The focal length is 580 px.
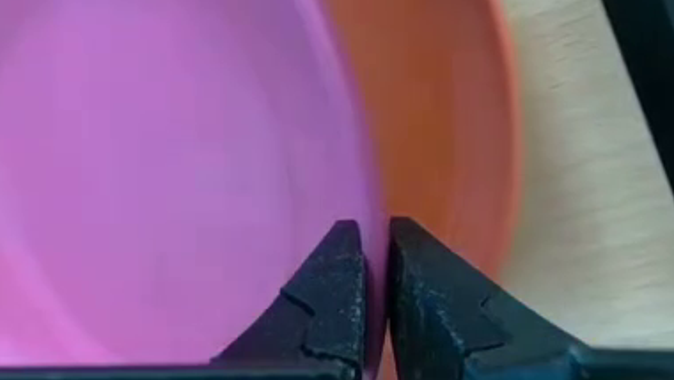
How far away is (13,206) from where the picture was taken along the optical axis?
0.19m

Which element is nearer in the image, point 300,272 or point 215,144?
point 300,272

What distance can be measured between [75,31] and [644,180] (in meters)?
0.16

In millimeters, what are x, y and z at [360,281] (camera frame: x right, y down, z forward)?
(3, 12, 80)

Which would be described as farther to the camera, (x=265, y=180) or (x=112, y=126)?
(x=112, y=126)

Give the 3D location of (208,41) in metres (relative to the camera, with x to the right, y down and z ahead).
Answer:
(-0.030, -0.034, 0.130)

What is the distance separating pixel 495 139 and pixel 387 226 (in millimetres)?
78

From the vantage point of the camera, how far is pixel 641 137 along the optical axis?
14.6 centimetres

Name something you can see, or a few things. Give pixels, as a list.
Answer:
- orange-red plate (462, 93)

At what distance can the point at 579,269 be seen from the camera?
15.8cm

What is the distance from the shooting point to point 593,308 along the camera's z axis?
15.8cm

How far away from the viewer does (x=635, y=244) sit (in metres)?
0.15

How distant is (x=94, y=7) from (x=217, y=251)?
0.07 metres

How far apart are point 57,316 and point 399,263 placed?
141 mm

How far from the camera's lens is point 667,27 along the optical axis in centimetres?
11.4

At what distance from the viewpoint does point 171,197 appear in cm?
15.1

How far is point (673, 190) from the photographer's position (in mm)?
117

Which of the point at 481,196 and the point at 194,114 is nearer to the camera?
the point at 194,114
